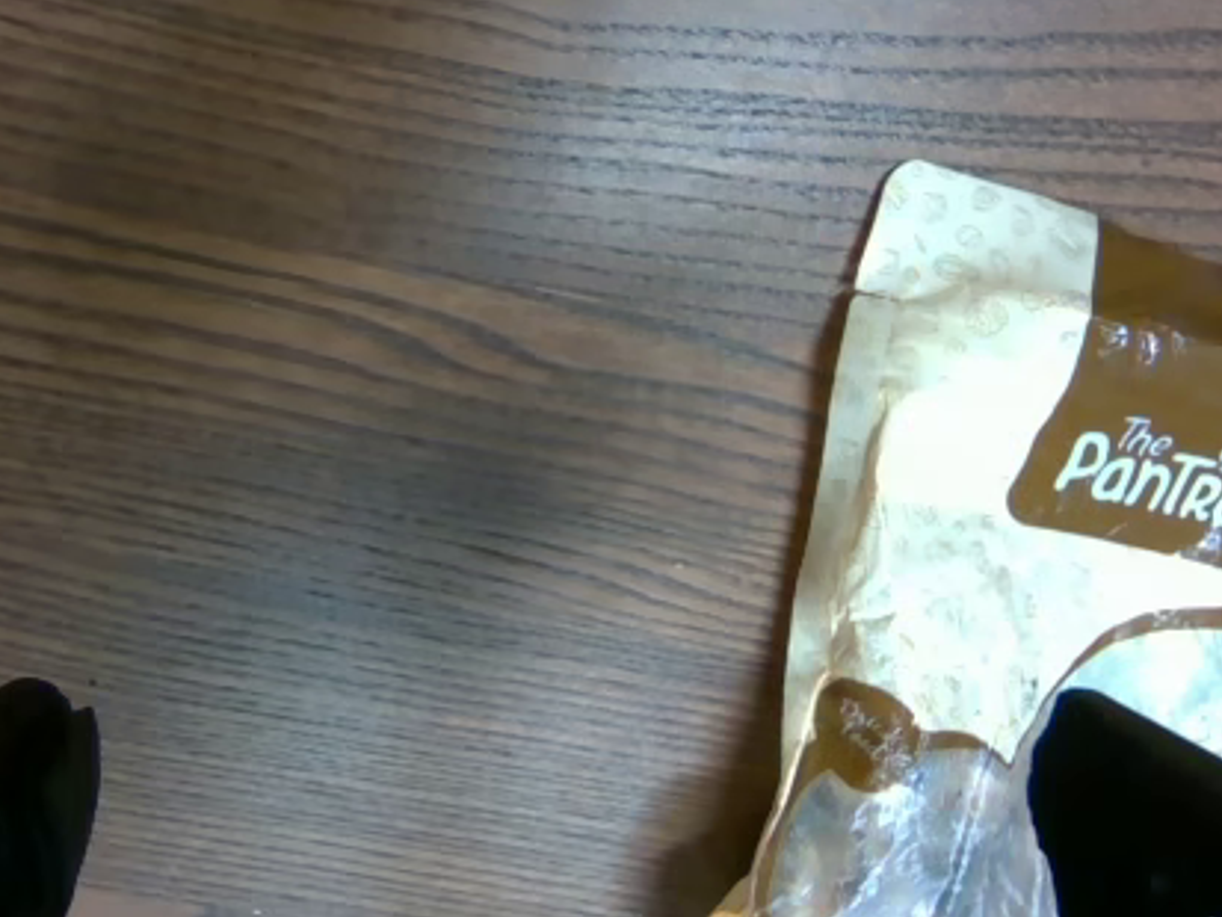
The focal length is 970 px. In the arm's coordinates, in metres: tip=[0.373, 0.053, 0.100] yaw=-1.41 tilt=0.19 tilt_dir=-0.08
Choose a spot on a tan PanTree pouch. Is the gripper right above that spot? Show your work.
Tan PanTree pouch: at (1149, 510)
Where the gripper would land: (509, 423)
Error right in the image ≈ 0.132 m
Error up in the image ≈ -0.016 m
Image right, in the arm's axes = (cos(yaw), sin(yaw)) = (cos(-1.41), sin(-1.41)) = (0.160, -0.987)
Image up, in the arm's axes = (-sin(yaw), cos(yaw)) = (0.987, 0.160)
Move = error right × image right + error up × image up = 0.132 × (0.160, -0.987) + (-0.016) × (0.987, 0.160) = (0.005, -0.133) m
New position = tip + move = (0.373, 0.053) + (0.005, -0.133) = (0.378, -0.080) m
Length of the move = √(0.005² + (-0.133)²) = 0.133 m
Lined up (within 0.02 m)? 0.133 ≥ 0.02, so no
